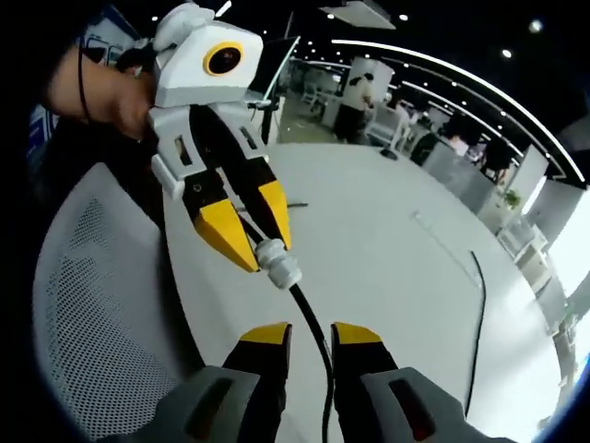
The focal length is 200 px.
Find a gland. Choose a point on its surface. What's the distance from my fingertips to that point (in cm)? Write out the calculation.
Where the fingertips would meet: pixel (309, 318), depth ~ 12.5 cm
Gland: pixel (277, 264), depth ~ 10.3 cm
Forward = object depth - fingertip depth = 10.3 - 12.5 = -2.2 cm
Right of the fingertips ~ -1.8 cm
Down from the fingertips ~ -4.3 cm
Distance = sqrt(forward**2 + right**2 + down**2) = sqrt((-2.2)**2 + (-1.8)**2 + (-4.3)**2) = 5.2 cm
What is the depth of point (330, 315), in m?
0.246
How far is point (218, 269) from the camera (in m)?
0.256
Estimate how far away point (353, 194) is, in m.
0.494
